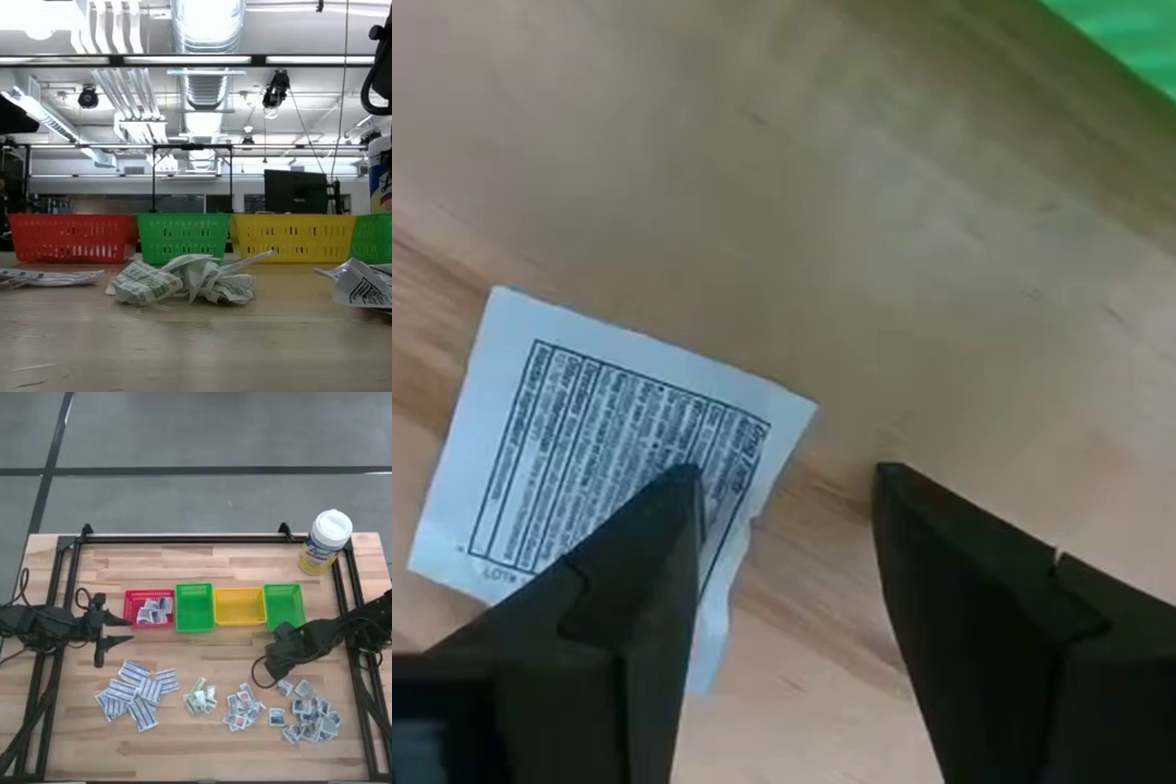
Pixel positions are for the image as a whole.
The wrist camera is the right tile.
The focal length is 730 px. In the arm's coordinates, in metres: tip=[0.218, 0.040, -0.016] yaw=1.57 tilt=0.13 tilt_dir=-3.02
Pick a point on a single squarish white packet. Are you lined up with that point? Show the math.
Single squarish white packet: pixel (590, 460)
Going straight down, the gripper lands at: (802, 497)
Error right in the image ≈ -0.031 m
Error up in the image ≈ 0.007 m
Image right, in the arm's axes = (cos(yaw), sin(yaw)) = (cos(1.57), sin(1.57)) = (0.001, 1.000)
Image up, in the arm's axes = (-sin(yaw), cos(yaw)) = (-1.000, 0.001)
Move = error right * image right + error up * image up = -0.031 * (0.001, 1.000) + 0.007 * (-1.000, 0.001) = (-0.007, -0.031) m
Target = tip + move = (0.218, 0.040) + (-0.007, -0.031) = (0.211, 0.009) m
Distance to move = sqrt((-0.007)^2 + (-0.031)^2) = 0.032 m
Lined up (within 0.02 m)? 0.032 >= 0.02, so no
